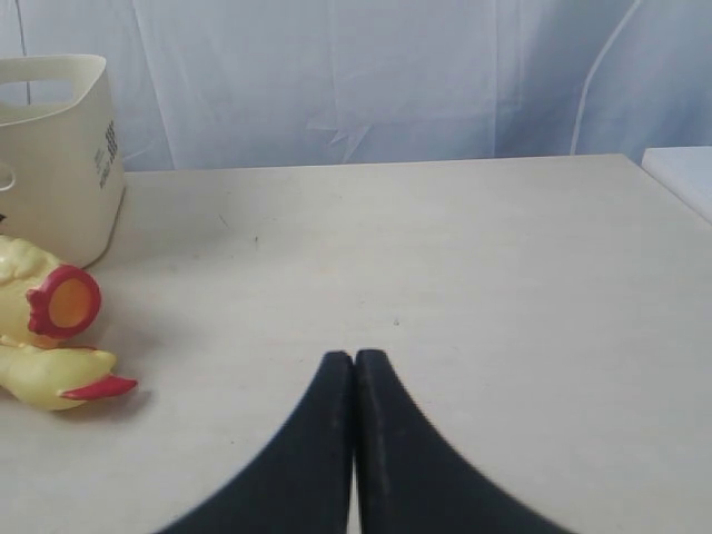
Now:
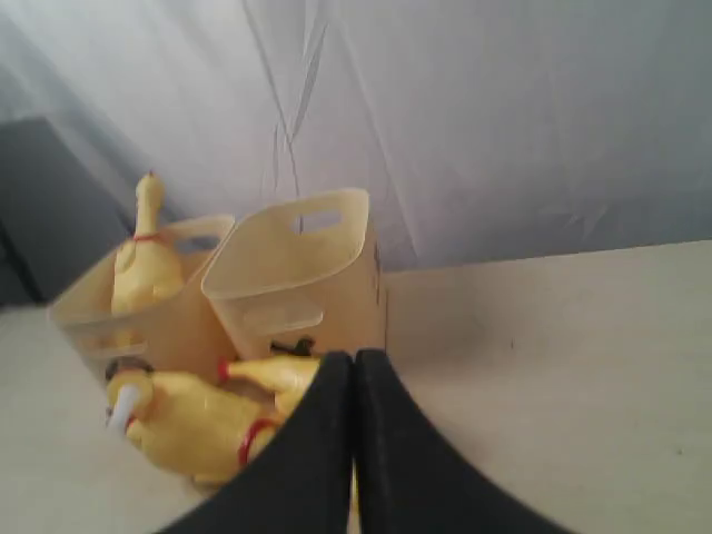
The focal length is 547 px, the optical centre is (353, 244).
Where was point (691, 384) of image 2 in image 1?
[419, 272]
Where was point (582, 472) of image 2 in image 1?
[306, 350]
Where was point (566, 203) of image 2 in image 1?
[333, 119]
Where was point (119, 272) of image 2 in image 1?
out of view
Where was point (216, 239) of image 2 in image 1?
out of view
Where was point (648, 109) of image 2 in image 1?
[414, 31]
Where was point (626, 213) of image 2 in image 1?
[386, 136]
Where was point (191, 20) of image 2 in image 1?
out of view
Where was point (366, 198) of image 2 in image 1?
[101, 64]
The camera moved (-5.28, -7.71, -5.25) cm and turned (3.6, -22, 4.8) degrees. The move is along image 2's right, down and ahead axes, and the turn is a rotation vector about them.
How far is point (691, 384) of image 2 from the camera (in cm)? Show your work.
Match in image 1: (419, 272)
Lens distortion: small
Corrected for the turn = (419, 272) rotated by (-3.6, 22, -4.8) degrees = (660, 297)
Disparity in y = 297 − 384 = -87 px
Pixels from centre = 297 − 244 = 53 px
Depth = (focal length × move down − pixels from centre × move ahead) / disparity = (547 × (-7.71) − 53 × (-5.25)) / (-87) = (-4217.37 − (-278.25)) / (-87) = -3939.12 / (-87) = 45.3 cm
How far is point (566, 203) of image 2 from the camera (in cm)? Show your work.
Match in image 1: (333, 119)
Lens distortion: small
Corrected for the turn = (333, 119) rotated by (-3.6, 22, -4.8) degrees = (540, 142)
Disparity in y = 142 − 203 = -61 px
Pixels from centre = 142 − 244 = -102 px
Depth = (focal length × move down − pixels from centre × move ahead) / disparity = (547 × (-7.71) − (-102) × (-5.25)) / (-61) = (-4217.37 − 535.5) / (-61) = -4752.87 / (-61) = 77.9 cm
